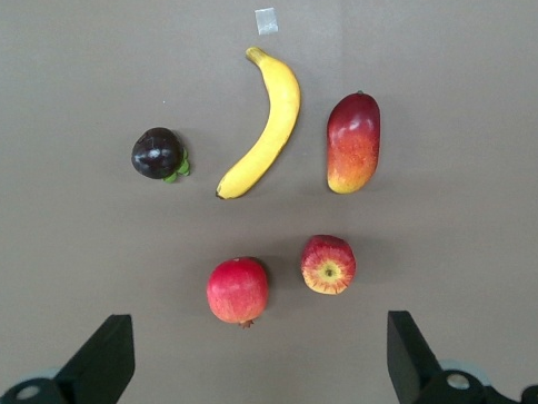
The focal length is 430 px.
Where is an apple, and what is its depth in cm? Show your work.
Pixel: (327, 255)
Opposite edges: (329, 235), (329, 294)
Span in pixels = 294 - 235 = 59 px
Actual span ~ 7.1 cm
Distance from the camera = focal length * actual span / span in pixels = 430 * 7.1 / 59 = 51.7 cm
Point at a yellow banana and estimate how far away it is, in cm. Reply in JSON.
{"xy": [240, 177], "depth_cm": 52.3}
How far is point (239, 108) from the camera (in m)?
0.545
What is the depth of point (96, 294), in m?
0.586
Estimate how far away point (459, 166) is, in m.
0.549
